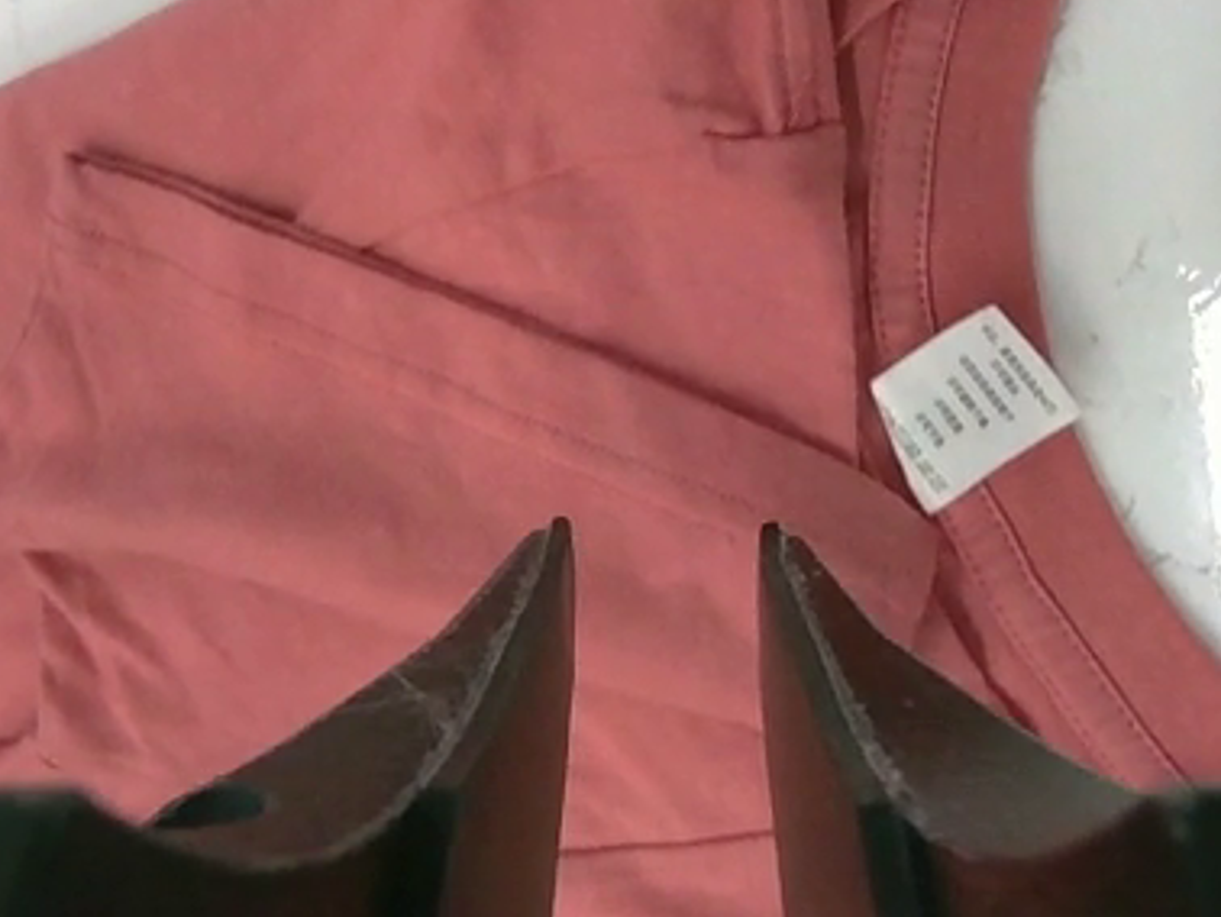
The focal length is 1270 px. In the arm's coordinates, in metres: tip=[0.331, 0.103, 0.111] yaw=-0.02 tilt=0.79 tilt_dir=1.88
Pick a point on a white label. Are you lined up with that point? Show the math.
White label: at (977, 395)
Spot straight below the gripper: (819, 436)
Gap right in the picture ≈ 0.028 m
Gap up in the picture ≈ 0.008 m
Picture right, in the arm's axes = (cos(yaw), sin(yaw)) = (cos(-0.02), sin(-0.02)) = (1.000, -0.020)
Picture up, in the arm's axes = (-sin(yaw), cos(yaw)) = (0.020, 1.000)
Move = gap right × picture right + gap up × picture up = 0.028 × (1.000, -0.020) + 0.008 × (0.020, 1.000) = (0.028, 0.007) m
Goal = tip + move = (0.331, 0.103) + (0.028, 0.007) = (0.359, 0.110) m
Distance to move = √(0.028² + 0.007²) = 0.029 m
Lined up (within 0.02 m)? 0.029 ≥ 0.02, so no
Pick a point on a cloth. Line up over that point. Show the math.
Cloth: at (537, 195)
Spot straight below the gripper: (819, 436)
Gap right in the picture ≈ -0.055 m
Gap up in the picture ≈ 0.045 m
Picture right, in the arm's axes = (cos(yaw), sin(yaw)) = (cos(-0.02), sin(-0.02)) = (1.000, -0.020)
Picture up, in the arm's axes = (-sin(yaw), cos(yaw)) = (0.020, 1.000)
Move = gap right × picture right + gap up × picture up = -0.055 × (1.000, -0.020) + 0.045 × (0.020, 1.000) = (-0.054, 0.046) m
Goal = tip + move = (0.331, 0.103) + (-0.054, 0.046) = (0.277, 0.149) m
Distance to move = √((-0.054)² + 0.046²) = 0.071 m
Lined up to begin with (within 0.02 m)? 0.071 ≥ 0.02, so no
